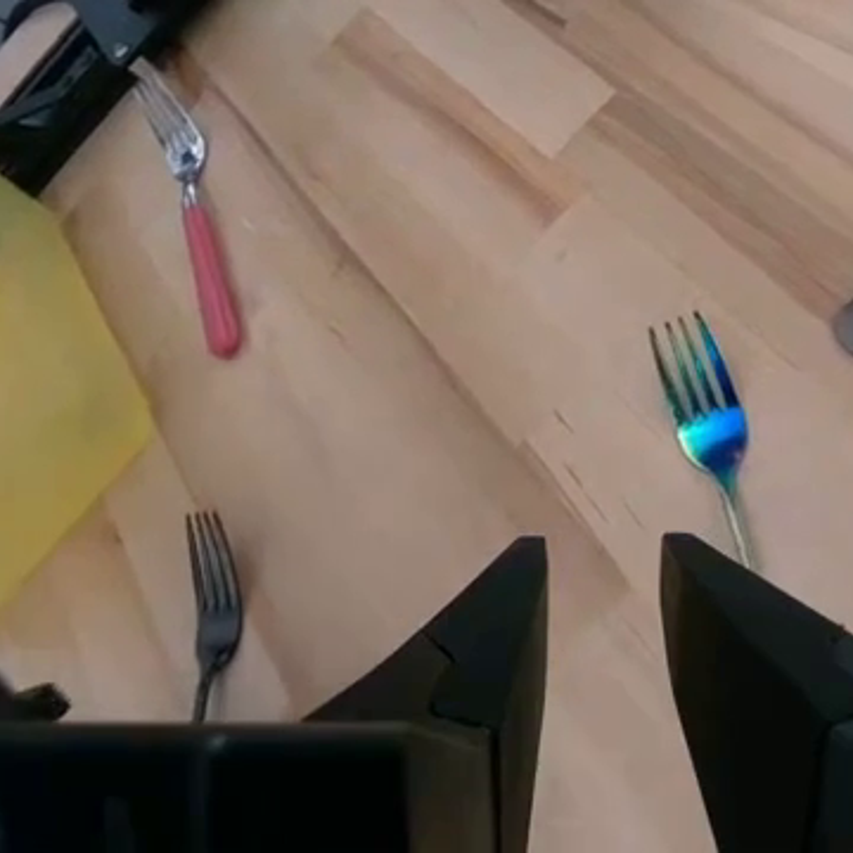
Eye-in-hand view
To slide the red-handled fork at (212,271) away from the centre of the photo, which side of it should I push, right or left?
right
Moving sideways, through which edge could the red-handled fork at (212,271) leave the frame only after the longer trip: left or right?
right
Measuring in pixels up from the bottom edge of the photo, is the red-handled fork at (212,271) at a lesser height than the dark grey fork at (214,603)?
no
